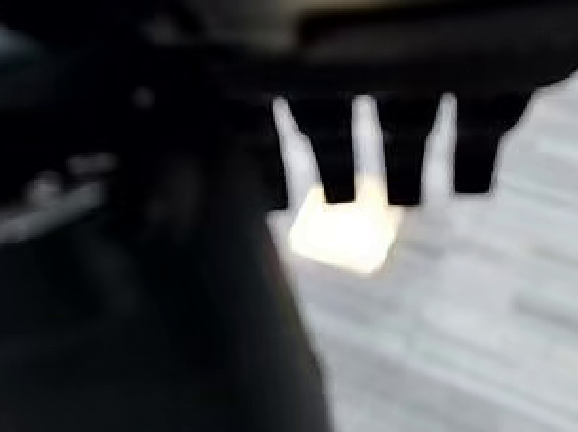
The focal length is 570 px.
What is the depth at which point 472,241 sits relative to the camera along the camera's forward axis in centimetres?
68.0

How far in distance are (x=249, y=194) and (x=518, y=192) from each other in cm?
66.6

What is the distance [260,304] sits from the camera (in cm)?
8.9

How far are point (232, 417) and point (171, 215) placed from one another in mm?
34

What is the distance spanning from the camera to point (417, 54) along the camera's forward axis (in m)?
0.07

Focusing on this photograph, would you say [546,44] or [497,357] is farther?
[497,357]

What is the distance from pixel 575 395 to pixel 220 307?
62.4cm

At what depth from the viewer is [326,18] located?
0.198ft

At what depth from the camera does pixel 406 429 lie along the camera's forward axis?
631 mm

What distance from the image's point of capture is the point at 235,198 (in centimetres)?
8.4

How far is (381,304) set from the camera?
27.12 inches

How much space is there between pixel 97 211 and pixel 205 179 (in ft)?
0.04

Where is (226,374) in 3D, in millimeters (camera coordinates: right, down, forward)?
(-9, 23, 88)

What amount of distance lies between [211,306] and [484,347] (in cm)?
61.5

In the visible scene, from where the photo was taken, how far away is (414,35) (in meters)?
0.06

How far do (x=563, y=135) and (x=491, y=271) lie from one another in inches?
8.15

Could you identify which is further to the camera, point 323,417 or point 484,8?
point 323,417

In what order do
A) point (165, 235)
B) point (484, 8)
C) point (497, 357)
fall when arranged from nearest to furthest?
point (484, 8) < point (165, 235) < point (497, 357)

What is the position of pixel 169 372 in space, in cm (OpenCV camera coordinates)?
(-1.6, 2.2, 8.5)

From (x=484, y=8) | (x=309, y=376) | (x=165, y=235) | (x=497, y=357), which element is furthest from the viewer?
(x=497, y=357)

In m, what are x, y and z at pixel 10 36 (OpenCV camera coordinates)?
(-0.029, -0.019, 0.067)

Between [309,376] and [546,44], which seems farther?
[309,376]

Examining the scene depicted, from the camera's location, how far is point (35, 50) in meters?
0.07
